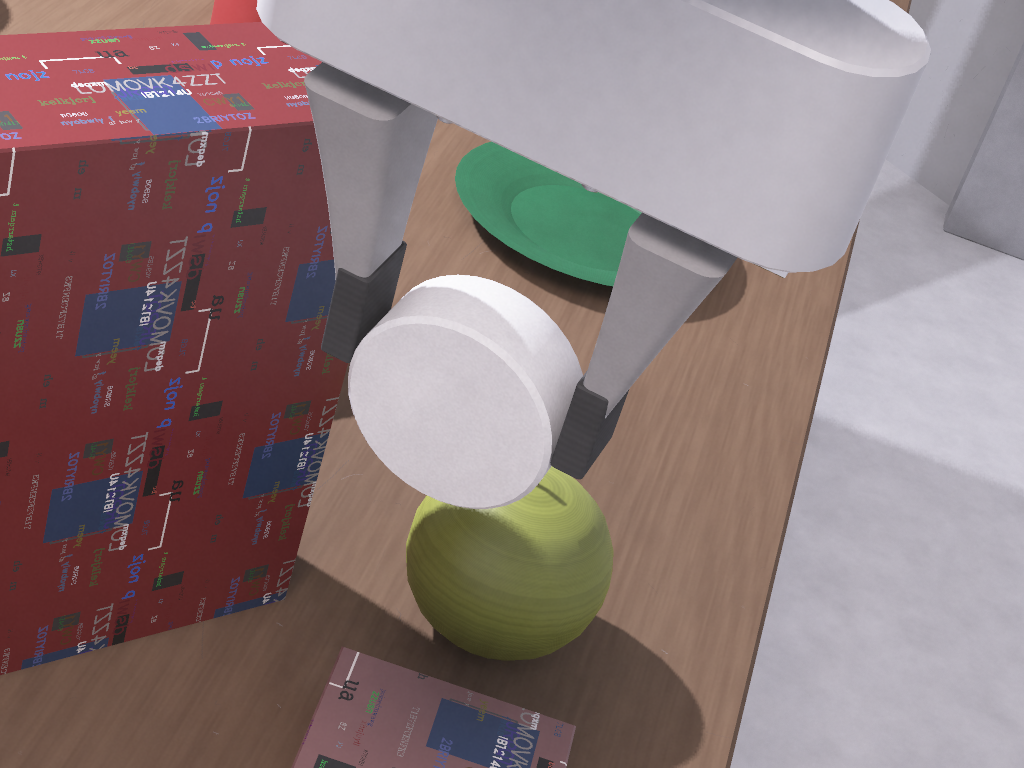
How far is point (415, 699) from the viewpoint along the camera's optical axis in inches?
25.65

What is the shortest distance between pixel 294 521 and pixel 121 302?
0.460ft

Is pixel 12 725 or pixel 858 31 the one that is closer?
pixel 858 31

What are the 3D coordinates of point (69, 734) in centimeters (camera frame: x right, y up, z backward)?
(-14.6, -11.6, -63.6)

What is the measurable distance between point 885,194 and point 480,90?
9.603ft

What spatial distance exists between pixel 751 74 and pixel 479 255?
60.7cm

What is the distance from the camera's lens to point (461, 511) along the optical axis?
689 millimetres

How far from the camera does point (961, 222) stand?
315.9 cm

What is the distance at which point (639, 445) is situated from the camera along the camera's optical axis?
865mm

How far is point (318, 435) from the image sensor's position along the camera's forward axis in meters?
0.672

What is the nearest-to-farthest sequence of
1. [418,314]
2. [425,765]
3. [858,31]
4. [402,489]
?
[858,31], [418,314], [425,765], [402,489]

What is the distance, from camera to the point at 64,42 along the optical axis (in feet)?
1.908

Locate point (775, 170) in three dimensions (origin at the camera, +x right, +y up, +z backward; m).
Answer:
(0.050, 0.041, -0.370)

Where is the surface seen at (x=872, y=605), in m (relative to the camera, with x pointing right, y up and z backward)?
(0.426, -0.262, -2.282)

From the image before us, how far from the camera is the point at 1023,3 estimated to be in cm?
308.8

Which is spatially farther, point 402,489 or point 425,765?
point 402,489

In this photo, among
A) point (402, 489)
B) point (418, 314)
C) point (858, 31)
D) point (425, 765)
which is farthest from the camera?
point (402, 489)

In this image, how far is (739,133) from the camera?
14.53 inches

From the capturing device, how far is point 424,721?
0.644 meters

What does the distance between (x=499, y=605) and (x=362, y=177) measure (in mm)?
292

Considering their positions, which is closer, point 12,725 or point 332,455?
point 12,725

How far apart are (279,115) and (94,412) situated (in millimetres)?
110

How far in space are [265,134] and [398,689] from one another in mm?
197
